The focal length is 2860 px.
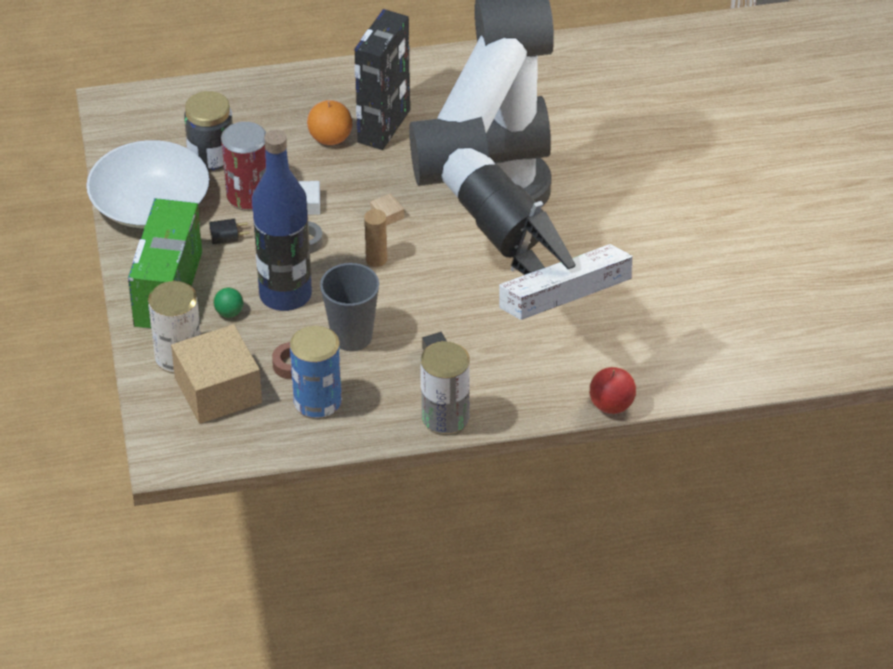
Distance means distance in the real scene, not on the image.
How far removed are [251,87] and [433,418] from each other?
29.97 inches

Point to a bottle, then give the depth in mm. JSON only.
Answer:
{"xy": [281, 231], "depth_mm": 3943}

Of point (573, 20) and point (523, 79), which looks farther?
point (573, 20)

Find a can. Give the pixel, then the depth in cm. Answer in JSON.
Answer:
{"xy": [243, 162], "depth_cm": 412.5}

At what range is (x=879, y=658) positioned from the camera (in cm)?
447.2

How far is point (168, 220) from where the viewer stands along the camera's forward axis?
4.04 metres

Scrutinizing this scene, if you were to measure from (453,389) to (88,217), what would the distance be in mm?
1503

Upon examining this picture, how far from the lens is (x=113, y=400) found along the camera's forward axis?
4849mm

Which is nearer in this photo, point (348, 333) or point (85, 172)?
point (348, 333)

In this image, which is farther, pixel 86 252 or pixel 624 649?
pixel 86 252

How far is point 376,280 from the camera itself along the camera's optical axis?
12.976 feet

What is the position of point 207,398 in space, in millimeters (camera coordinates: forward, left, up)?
(3883, 323, -86)

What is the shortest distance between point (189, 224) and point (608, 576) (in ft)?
3.26

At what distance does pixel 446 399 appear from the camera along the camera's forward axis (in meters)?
3.84

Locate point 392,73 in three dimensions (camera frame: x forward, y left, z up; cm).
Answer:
(421.9, 8.0, 38.4)

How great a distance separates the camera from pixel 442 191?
4225 millimetres

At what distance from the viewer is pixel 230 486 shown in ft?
12.65

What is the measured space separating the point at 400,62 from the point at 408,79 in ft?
0.20

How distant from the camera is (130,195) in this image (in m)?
4.22
